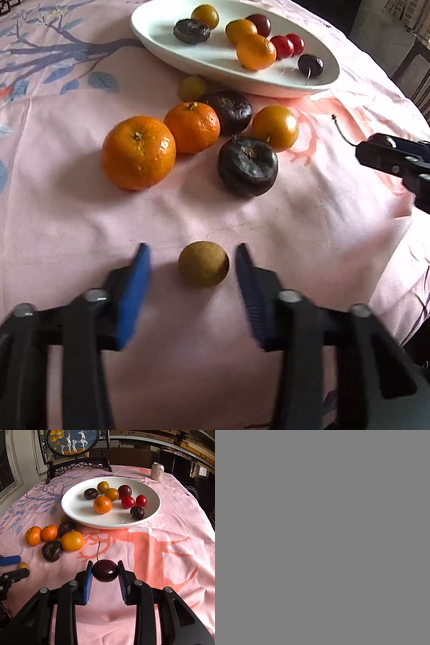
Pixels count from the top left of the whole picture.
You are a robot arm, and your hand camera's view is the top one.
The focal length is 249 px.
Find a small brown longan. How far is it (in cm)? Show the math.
Position in the image: (203, 263)
Edge pixels: (178, 264), (229, 264)
Size in pixels = 229 - 178 = 51 px
Physical size: about 2.5 cm
Depth = focal length * physical size / size in pixels = 249 * 2.5 / 51 = 12.2 cm
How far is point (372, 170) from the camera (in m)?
0.195
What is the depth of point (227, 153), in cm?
15.1
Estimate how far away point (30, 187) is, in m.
0.139
